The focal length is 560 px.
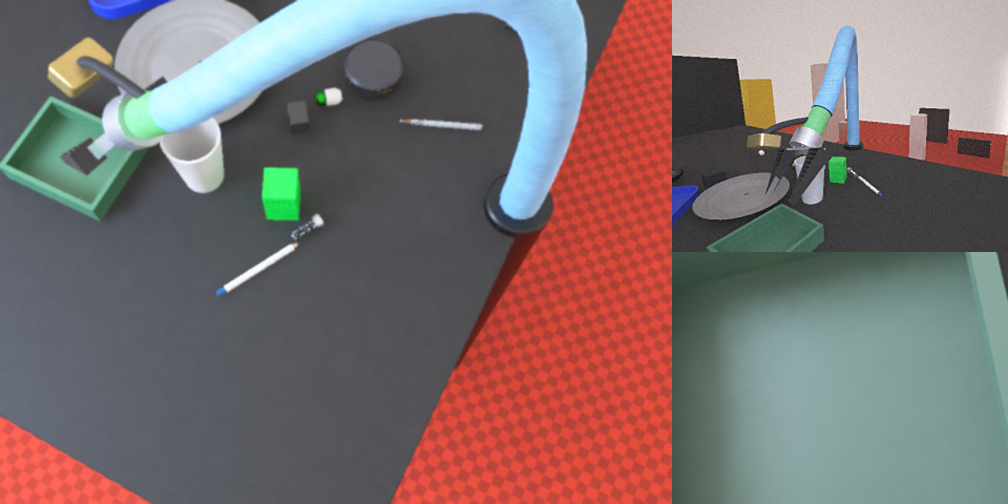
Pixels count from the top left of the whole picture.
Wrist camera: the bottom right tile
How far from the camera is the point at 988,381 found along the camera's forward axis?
17.1 centimetres

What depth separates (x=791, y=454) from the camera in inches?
7.15

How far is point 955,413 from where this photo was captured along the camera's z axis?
171 mm

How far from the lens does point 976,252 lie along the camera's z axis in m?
0.151

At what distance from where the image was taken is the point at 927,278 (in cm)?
18.7

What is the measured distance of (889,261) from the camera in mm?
192

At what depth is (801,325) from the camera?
0.194 m
